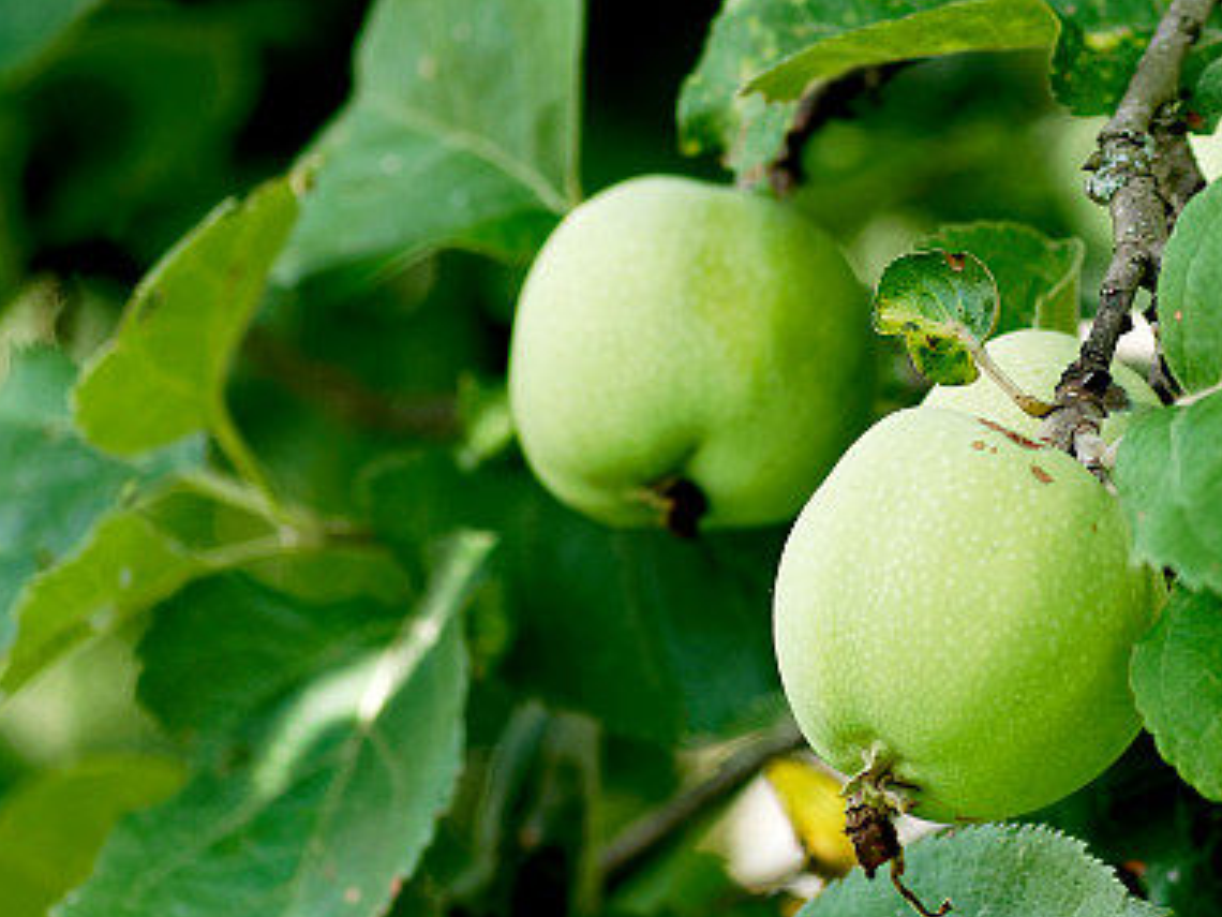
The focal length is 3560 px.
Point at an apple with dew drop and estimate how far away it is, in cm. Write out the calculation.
Pixel: (963, 603)
Opposite edges: (956, 815), (1001, 339)
Apparent span = √((1001 - 956)² + (815 - 339)²) = 478 px
Physical span ≈ 5.3 cm
Depth = focal length · physical span / apparent span = 3560 · 5.3 / 478 = 39.5 cm
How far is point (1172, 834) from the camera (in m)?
0.462
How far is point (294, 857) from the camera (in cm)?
54.0
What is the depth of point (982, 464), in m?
0.393
